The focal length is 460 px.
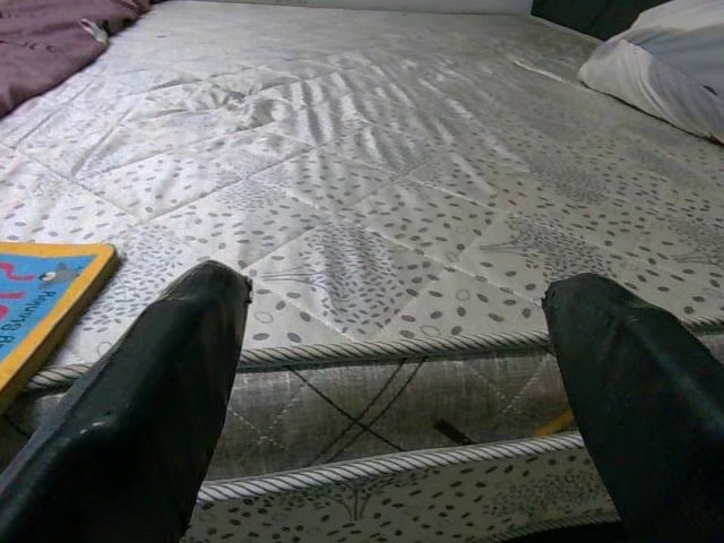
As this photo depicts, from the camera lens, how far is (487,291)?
1.008ft

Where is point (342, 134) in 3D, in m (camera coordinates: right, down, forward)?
(-0.025, -0.150, 0.523)

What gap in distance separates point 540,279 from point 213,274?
10.93 inches

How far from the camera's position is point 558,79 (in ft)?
2.73

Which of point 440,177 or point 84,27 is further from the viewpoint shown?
point 84,27

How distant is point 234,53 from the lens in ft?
2.65

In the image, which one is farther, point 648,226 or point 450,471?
point 648,226

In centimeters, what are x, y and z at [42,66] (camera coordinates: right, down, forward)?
(-43.1, -26.7, 61.2)

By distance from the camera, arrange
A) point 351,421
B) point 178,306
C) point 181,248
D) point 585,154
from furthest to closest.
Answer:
point 585,154
point 181,248
point 351,421
point 178,306

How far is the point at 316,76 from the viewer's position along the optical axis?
0.72 metres

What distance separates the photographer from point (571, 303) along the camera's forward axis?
90 millimetres

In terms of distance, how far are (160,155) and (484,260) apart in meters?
0.33

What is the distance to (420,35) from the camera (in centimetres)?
109.6

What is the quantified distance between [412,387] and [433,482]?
0.08 m

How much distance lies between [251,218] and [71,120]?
0.996 ft

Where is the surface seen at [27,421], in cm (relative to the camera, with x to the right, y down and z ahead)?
(-16.3, 7.6, 22.1)

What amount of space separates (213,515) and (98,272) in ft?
0.53

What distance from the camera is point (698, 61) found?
0.61m

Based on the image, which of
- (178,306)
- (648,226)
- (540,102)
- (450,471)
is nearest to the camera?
(178,306)

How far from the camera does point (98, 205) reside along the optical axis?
363 mm

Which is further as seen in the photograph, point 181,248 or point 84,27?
point 84,27

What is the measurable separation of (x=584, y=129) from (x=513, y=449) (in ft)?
1.60

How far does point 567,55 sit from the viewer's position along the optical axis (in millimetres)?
1023
